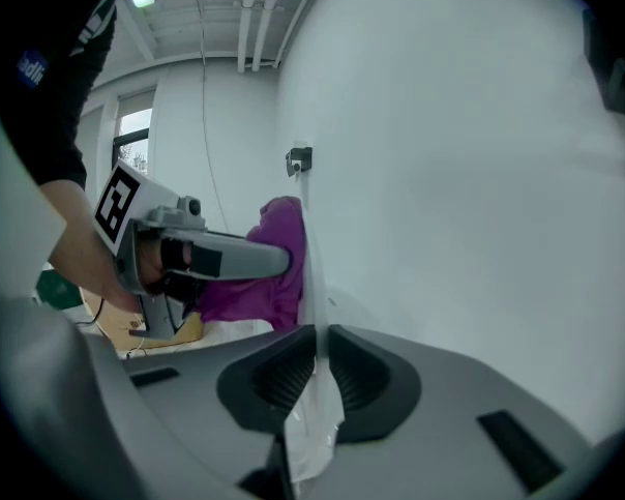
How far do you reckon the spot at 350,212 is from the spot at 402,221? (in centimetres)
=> They're about 21.8 centimetres apart.
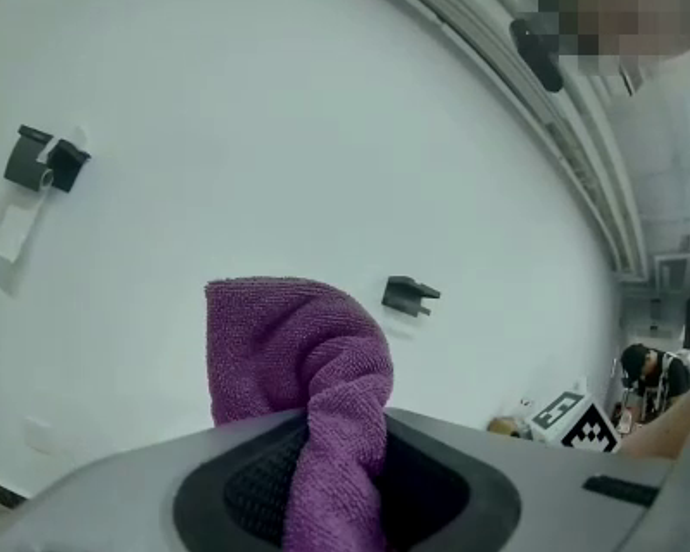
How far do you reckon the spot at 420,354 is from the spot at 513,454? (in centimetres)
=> They're about 94.2 centimetres apart.
